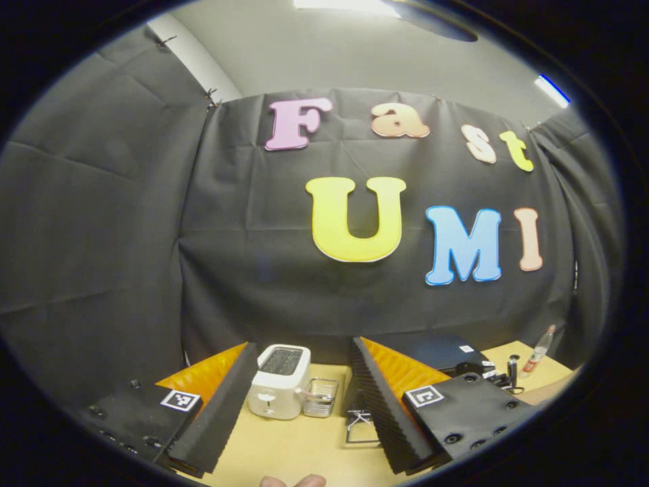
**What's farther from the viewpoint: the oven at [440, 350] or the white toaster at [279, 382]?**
the oven

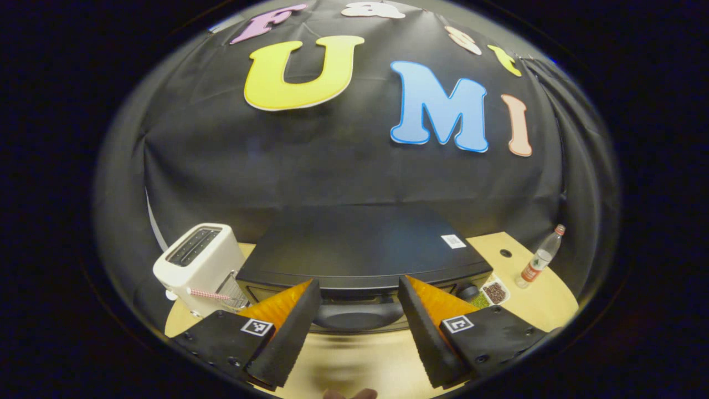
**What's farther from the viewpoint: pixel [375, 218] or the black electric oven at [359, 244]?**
pixel [375, 218]

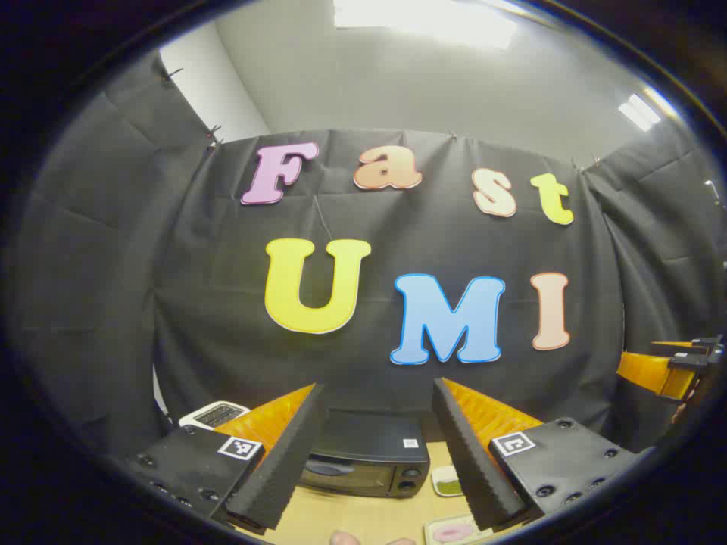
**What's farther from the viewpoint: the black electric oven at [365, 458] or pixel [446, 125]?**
pixel [446, 125]

